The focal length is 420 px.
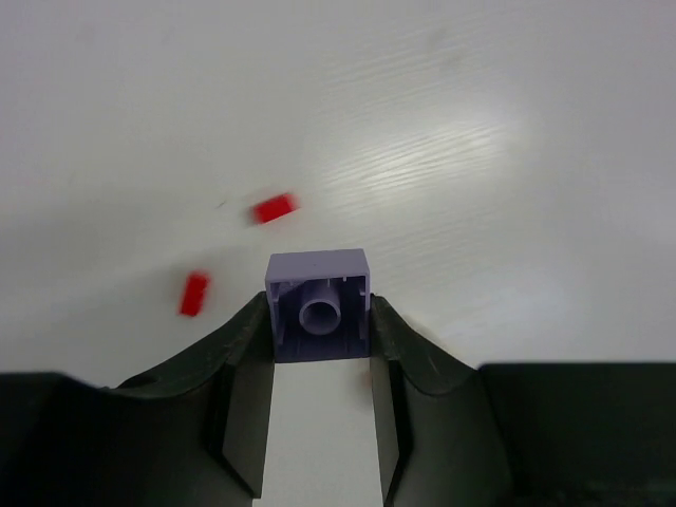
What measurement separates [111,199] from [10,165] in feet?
0.17

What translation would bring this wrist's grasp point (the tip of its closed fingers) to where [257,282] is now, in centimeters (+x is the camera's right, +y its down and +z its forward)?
(-4.4, -0.1, 9.8)

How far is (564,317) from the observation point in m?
0.29

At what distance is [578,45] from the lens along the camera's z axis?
26.9 cm

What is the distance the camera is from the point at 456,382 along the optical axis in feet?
0.24

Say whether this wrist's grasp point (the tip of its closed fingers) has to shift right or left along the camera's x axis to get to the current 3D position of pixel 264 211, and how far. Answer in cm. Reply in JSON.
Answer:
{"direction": "left", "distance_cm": 3.8}

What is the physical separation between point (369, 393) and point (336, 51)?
213 millimetres

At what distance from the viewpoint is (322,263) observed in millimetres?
130

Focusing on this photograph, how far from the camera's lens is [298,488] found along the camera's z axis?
270 mm

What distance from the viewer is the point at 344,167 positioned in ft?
0.82

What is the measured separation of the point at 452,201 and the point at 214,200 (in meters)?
0.15

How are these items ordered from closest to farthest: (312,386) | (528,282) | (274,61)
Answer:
(274,61), (312,386), (528,282)

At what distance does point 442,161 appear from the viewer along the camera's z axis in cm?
26.1

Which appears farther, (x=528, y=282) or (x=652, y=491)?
(x=528, y=282)

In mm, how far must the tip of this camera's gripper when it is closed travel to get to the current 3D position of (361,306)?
22

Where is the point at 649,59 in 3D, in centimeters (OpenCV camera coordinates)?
(21.1, -13.3, 28.1)

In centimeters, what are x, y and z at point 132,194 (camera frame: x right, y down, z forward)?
(-11.6, -3.3, 22.7)

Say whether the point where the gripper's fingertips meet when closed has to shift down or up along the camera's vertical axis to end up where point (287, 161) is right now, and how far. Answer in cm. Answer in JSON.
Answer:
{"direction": "up", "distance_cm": 7.3}

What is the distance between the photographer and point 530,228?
0.918ft

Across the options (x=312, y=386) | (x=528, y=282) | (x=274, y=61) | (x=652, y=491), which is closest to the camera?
(x=652, y=491)

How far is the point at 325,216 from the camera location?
25.0 centimetres

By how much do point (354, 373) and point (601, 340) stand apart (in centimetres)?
18.8

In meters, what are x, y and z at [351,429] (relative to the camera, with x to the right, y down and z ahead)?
(0.006, 0.116, 0.272)

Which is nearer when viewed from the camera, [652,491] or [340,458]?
[652,491]

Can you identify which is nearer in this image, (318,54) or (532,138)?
(318,54)

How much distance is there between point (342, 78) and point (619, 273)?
24.0cm

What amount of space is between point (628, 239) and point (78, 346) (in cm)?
36.8
